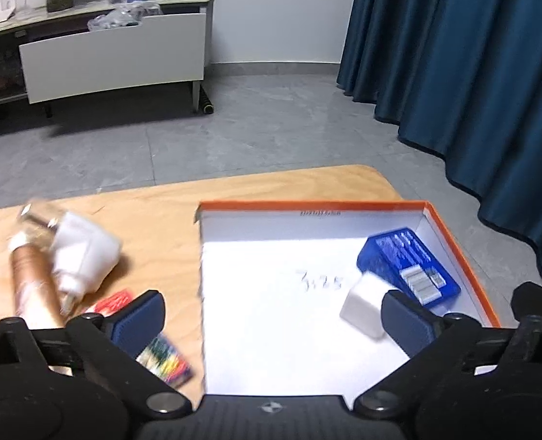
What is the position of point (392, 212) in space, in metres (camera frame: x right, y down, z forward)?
(0.119, -0.007, 0.342)

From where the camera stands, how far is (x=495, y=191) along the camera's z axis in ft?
3.218

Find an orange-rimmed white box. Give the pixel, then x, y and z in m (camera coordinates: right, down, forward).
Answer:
[275, 285], at (0.004, 0.056, 0.309)

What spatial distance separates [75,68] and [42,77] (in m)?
0.115

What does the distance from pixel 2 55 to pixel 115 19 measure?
1.538ft

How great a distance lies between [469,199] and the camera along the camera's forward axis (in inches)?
44.37

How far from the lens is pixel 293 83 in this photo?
1681mm

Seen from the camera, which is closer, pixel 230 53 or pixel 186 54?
pixel 186 54

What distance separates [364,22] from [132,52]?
100.6cm

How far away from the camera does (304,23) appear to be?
155.6cm

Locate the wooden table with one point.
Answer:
(159, 230)

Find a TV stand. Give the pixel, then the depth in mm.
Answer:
(111,51), 960 mm

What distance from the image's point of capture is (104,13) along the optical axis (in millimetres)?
948

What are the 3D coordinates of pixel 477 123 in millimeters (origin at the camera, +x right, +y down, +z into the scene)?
(680, -314, 1027)

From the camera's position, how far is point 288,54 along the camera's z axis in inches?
65.42

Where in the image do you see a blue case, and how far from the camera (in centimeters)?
(409,269), 29.2 centimeters

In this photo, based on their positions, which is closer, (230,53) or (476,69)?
(476,69)

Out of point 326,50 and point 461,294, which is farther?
point 326,50

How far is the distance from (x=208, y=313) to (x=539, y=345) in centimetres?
24.3

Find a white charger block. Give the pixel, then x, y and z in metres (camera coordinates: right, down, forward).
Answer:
(361, 310), at (0.069, 0.069, 0.266)

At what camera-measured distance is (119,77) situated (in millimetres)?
1030

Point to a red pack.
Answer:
[113, 303]

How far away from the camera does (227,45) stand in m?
1.547
